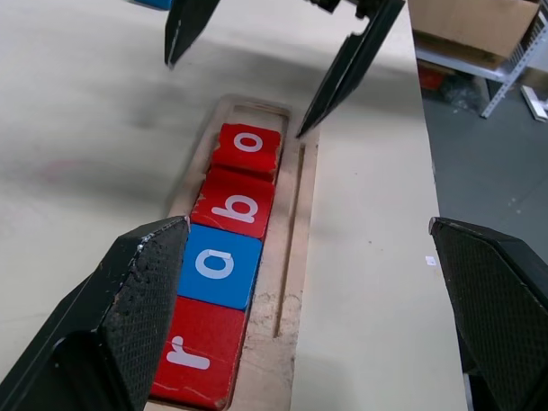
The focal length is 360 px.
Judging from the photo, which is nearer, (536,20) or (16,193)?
(16,193)

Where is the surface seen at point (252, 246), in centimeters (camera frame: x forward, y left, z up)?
(13.4, 0.8, -1.6)

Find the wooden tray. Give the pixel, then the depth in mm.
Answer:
(297, 256), 141 mm

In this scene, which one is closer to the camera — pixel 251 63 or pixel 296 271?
pixel 296 271

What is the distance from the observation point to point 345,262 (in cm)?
15.5

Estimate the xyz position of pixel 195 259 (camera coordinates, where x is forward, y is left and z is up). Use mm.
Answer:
(126, 28, -19)

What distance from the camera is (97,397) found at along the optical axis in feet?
0.202

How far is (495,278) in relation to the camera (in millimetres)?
72

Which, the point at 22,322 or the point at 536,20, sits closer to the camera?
the point at 22,322

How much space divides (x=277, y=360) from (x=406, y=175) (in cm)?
13.2

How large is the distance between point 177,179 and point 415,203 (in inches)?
4.83

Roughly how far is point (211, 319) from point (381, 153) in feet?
0.477

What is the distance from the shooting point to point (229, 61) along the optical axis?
245mm

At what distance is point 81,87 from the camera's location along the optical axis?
0.204 m

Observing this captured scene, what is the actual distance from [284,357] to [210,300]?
0.030 metres

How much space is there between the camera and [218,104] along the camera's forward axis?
0.206 meters

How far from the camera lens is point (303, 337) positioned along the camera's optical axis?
13.2 cm

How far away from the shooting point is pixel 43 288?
0.423ft
